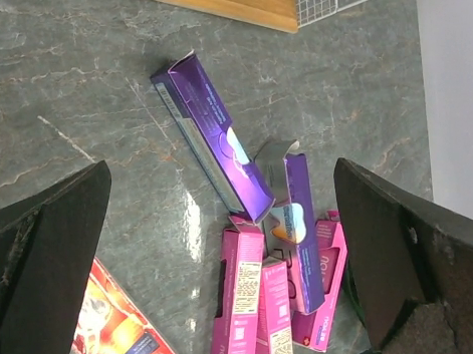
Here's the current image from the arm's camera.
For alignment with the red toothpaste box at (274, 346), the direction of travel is right.
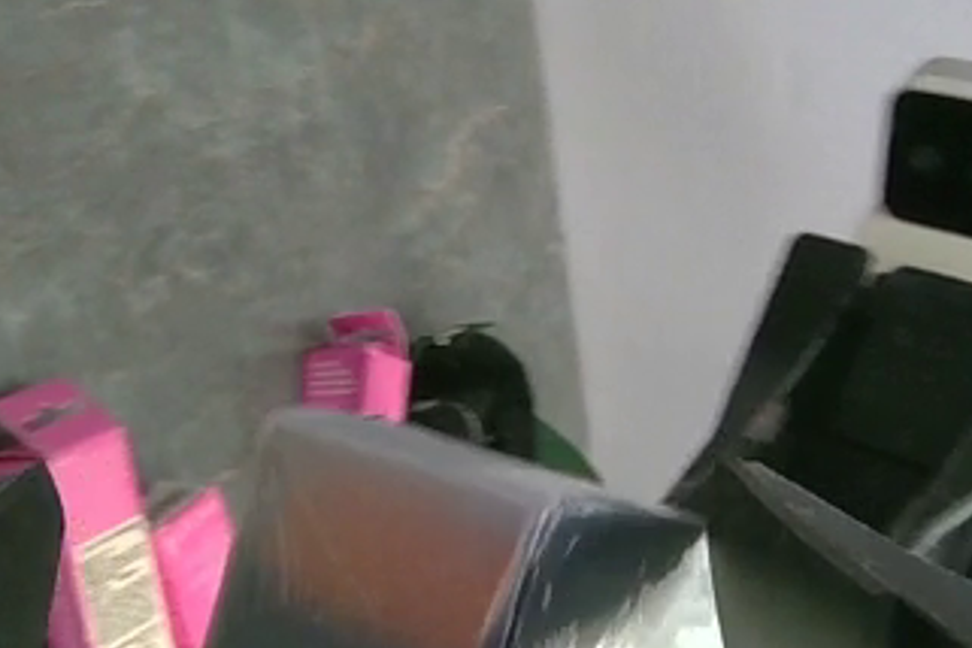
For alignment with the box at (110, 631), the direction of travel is left.
